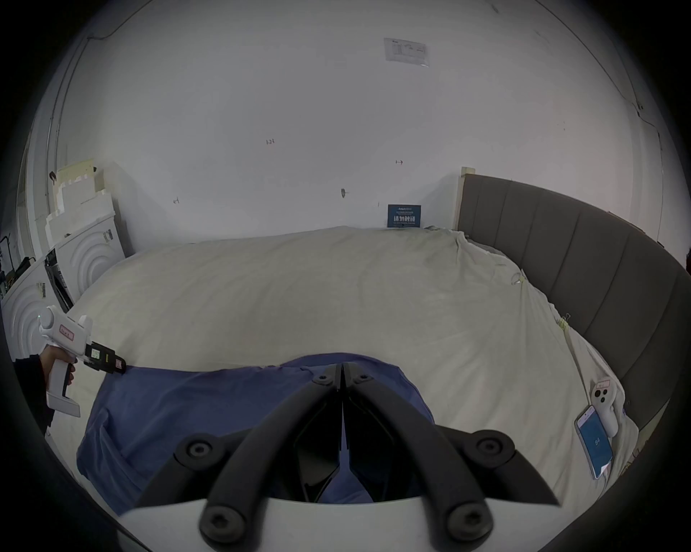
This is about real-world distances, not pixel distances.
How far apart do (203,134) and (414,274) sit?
1.20 meters

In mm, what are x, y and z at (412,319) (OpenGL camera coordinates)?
(136, -88, -399)

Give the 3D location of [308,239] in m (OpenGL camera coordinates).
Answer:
(-0.157, 0.156, -0.848)

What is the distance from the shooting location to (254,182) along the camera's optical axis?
0.88 metres

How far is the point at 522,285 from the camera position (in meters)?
0.43

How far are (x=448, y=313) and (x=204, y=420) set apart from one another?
1.624 feet

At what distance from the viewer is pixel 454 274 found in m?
0.53

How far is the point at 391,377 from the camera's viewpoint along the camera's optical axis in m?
0.28

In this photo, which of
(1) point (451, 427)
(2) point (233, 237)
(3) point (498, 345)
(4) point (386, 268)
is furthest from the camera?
(2) point (233, 237)

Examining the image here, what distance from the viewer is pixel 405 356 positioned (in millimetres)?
323

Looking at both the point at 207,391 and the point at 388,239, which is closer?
the point at 207,391

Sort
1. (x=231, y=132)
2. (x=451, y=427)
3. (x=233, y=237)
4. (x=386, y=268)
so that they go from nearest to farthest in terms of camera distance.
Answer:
(x=451, y=427) → (x=386, y=268) → (x=231, y=132) → (x=233, y=237)

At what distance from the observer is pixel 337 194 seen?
0.94 m

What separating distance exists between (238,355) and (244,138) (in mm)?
976

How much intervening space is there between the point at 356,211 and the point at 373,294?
629 mm

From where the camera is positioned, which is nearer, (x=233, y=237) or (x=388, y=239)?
(x=388, y=239)

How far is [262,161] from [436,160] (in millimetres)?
854

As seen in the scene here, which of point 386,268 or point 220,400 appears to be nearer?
point 220,400

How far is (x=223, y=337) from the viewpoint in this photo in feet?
1.18

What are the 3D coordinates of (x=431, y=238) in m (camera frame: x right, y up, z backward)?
(0.363, 0.163, -0.808)

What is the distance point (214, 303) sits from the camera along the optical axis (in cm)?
45.1

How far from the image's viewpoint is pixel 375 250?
70.9cm

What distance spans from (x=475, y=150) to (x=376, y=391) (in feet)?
4.07
